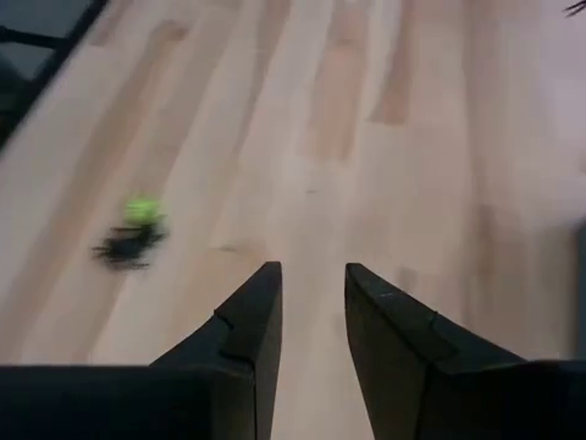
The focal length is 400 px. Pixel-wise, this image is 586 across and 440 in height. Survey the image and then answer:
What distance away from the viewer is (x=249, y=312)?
7.6 cm

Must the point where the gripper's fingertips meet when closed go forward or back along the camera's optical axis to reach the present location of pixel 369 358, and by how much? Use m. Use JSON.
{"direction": "back", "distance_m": 0.024}

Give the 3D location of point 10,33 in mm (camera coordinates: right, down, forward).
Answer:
(-1242, -818, 1701)

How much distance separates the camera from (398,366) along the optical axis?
71 millimetres

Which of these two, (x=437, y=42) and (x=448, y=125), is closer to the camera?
(x=448, y=125)

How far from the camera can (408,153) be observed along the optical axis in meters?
0.321

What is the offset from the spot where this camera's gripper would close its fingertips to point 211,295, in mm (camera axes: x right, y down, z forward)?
(-60, 30, 147)

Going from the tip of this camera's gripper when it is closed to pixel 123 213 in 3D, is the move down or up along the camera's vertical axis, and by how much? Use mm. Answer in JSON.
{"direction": "up", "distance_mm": 23}

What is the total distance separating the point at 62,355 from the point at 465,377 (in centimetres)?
25.1

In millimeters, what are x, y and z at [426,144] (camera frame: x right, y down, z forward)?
(109, -61, 326)

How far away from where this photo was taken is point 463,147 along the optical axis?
0.325 meters

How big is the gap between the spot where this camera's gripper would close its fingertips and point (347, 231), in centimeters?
17.6

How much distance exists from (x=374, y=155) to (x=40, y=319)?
0.856ft

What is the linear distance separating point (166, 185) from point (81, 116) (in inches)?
4.27

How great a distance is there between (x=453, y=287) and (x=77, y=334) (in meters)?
0.241

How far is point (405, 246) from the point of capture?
27.9 cm

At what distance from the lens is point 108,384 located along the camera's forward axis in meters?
0.035

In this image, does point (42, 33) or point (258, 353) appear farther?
point (42, 33)

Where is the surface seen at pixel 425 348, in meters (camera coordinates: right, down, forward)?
(0.021, 0.020, 0.064)

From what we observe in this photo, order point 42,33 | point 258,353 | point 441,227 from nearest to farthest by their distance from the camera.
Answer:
point 258,353
point 441,227
point 42,33

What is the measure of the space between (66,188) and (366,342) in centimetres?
28.3

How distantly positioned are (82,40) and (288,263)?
0.307 metres

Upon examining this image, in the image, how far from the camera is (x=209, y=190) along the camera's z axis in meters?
0.297

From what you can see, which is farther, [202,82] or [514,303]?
[202,82]

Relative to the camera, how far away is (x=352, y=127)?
0.333 metres

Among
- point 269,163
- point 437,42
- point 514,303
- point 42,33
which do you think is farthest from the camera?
point 42,33

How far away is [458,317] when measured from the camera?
255 millimetres
